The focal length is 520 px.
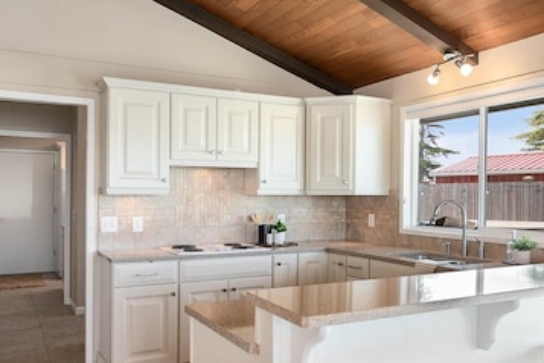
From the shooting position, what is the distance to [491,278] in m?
1.81

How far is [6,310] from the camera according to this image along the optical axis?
20.0 ft

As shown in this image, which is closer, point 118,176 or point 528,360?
point 528,360

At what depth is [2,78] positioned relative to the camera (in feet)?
13.0

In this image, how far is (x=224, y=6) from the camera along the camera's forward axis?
434cm

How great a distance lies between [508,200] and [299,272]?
172 centimetres

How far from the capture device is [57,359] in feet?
14.2

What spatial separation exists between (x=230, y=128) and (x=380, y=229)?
1.61 m

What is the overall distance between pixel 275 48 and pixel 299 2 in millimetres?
878

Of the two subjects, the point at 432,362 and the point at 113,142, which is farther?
the point at 113,142

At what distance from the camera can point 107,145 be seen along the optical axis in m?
3.91

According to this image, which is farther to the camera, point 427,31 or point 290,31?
point 290,31

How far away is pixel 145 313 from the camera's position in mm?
3721

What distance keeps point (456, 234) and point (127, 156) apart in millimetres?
2565

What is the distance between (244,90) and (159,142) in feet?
3.45

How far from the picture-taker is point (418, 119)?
4.39 m

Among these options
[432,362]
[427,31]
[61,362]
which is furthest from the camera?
[61,362]

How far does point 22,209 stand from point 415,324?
8.32 metres

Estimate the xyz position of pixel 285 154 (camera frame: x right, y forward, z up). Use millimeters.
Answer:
(127, 4511, 227)

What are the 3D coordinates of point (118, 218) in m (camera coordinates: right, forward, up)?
(-1.21, 4.19, -0.30)

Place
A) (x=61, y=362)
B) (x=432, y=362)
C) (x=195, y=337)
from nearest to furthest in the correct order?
(x=432, y=362)
(x=195, y=337)
(x=61, y=362)

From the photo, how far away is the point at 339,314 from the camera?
4.29ft

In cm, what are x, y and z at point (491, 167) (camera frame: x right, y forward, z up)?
(163, 375, 11)
